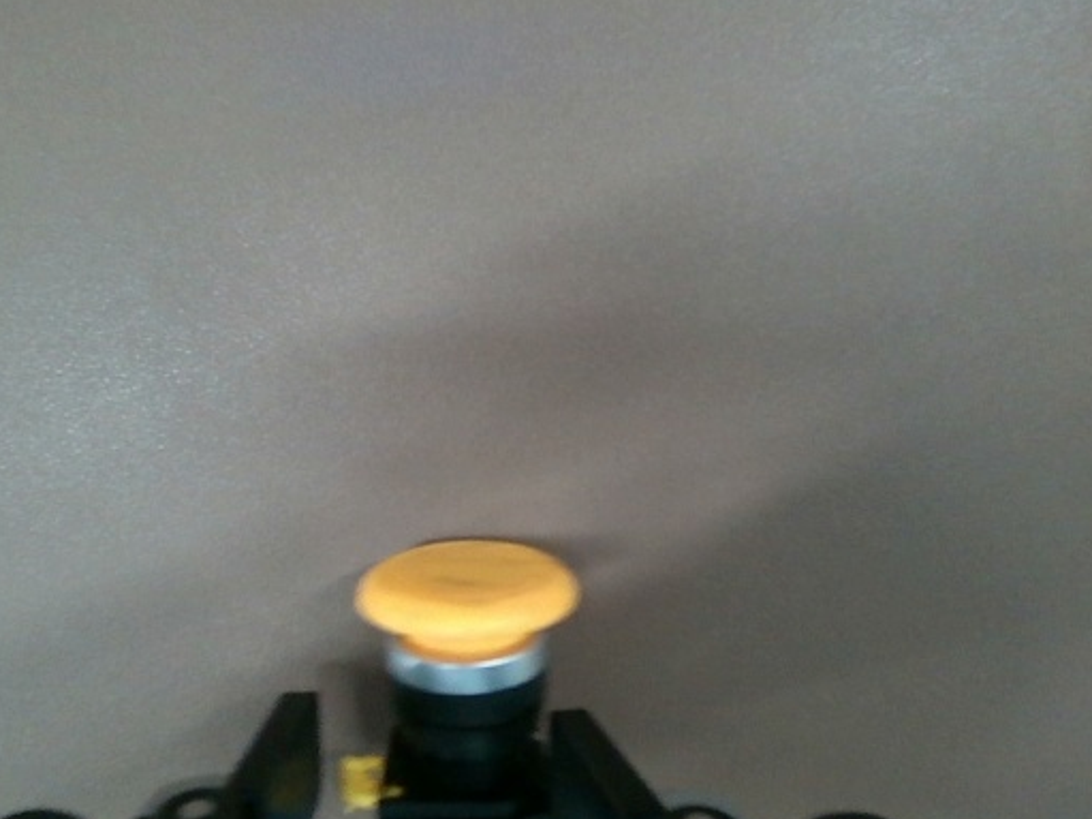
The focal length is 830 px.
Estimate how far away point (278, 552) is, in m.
0.167
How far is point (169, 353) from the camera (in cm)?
16.3
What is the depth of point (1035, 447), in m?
0.165
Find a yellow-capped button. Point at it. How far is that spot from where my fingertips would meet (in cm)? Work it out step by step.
Where the fingertips would meet: at (442, 741), depth ≈ 16.4 cm
Yellow-capped button: at (460, 597), depth ≈ 14.7 cm
Ahead = object depth - fingertip depth = 14.7 - 16.4 = -1.7 cm
Right of the fingertips ≈ 0.4 cm
Down from the fingertips ≈ -3.2 cm
Straight-line distance = √(ahead² + right² + down²) = √((-1.7)² + 0.4² + (-3.2)²) = 3.6 cm
